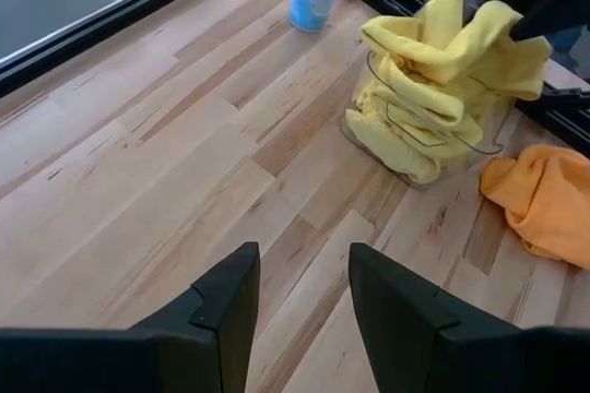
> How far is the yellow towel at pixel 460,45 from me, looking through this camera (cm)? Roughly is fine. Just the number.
36
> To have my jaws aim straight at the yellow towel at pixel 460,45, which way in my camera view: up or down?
up
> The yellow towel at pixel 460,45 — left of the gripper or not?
Nope.
